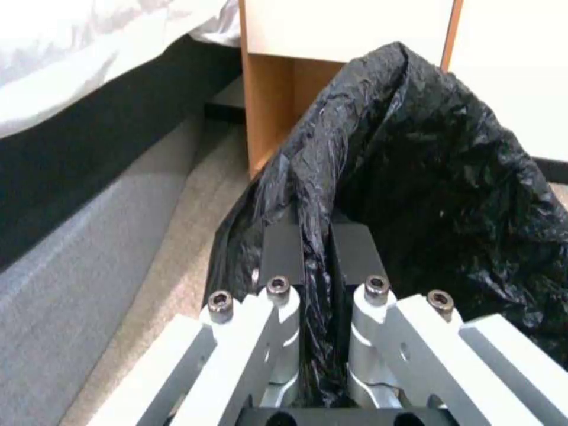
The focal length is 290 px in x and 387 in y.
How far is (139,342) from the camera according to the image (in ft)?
1.597

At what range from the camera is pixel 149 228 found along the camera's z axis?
593 millimetres

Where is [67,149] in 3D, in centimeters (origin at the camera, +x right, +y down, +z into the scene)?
(-27.8, -6.3, 36.7)

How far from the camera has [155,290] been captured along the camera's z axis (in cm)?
55.9

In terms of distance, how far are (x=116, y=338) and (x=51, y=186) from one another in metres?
0.226

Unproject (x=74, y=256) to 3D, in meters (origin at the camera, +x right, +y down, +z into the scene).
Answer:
(-0.294, 0.042, 0.402)

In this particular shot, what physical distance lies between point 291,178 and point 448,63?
477 millimetres

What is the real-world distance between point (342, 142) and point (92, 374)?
496mm

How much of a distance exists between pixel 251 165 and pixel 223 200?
0.101m

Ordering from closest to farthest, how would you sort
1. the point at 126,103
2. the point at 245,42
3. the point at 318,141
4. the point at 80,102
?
the point at 318,141 → the point at 80,102 → the point at 126,103 → the point at 245,42

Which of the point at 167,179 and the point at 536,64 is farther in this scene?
the point at 167,179

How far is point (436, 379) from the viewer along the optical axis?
0.223ft

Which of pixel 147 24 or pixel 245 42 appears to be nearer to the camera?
pixel 147 24

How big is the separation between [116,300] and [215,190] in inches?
13.52

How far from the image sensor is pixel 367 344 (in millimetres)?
93

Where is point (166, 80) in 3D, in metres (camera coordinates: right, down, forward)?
(-0.213, -0.181, 0.519)

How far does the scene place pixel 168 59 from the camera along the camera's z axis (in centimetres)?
50.9

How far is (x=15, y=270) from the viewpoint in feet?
1.110

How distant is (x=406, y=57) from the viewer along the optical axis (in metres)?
0.167

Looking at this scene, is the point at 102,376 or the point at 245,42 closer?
the point at 102,376

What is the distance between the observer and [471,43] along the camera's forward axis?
47.8cm

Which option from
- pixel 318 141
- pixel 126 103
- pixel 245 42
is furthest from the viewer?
pixel 245 42

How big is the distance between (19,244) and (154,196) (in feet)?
0.909
